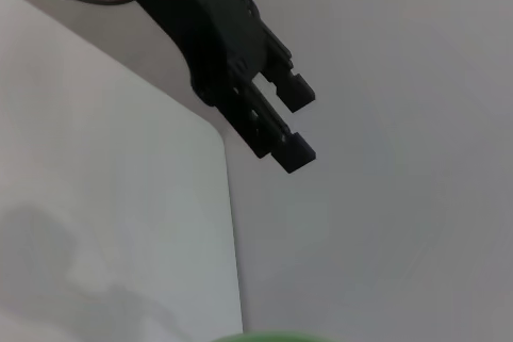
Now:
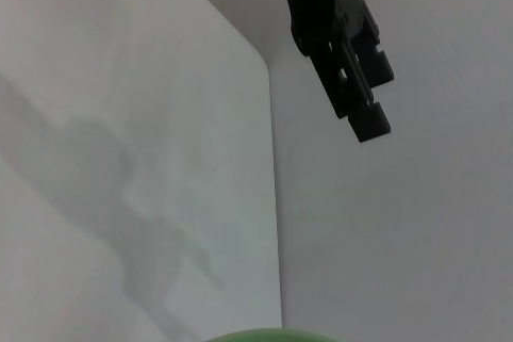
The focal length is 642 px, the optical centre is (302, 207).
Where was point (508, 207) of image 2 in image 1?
[460, 274]
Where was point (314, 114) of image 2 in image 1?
[268, 184]
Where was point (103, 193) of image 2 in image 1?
[27, 325]
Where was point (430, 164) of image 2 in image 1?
[381, 231]
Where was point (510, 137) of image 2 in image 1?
[455, 197]
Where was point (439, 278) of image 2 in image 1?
out of view
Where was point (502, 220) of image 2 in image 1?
[456, 288]
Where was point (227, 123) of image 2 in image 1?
[176, 210]
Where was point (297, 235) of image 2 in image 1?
[260, 318]
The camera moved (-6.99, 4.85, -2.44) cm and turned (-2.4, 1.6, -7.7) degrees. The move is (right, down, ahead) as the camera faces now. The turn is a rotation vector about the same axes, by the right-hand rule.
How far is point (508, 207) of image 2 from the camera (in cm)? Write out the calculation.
Match in image 1: (460, 274)
Lens distortion: small
With the camera's turn undone = (460, 274) rotated by (2.4, -1.6, 7.7) degrees = (432, 266)
Shift in x = 432 − 508 = -76 px
Pixels from centre = 432 − 302 = 130 px
Depth = (focal length × move right − pixels from centre × move ahead) / shift = (642 × (-6.99) − 130 × (-2.44)) / (-76) = (-4487.58 − (-317.2)) / (-76) = -4170.38 / (-76) = 54.9 cm
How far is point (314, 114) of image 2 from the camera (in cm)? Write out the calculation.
Match in image 1: (268, 184)
Lens distortion: small
With the camera's turn undone = (268, 184) rotated by (2.4, -1.6, 7.7) degrees = (255, 151)
Shift in x = 255 − 314 = -59 px
Pixels from centre = 255 − 302 = -47 px
Depth = (focal length × move right − pixels from centre × move ahead) / shift = (642 × (-6.99) − (-47) × (-2.44)) / (-59) = (-4487.58 − 114.68) / (-59) = -4602.26 / (-59) = 78.0 cm
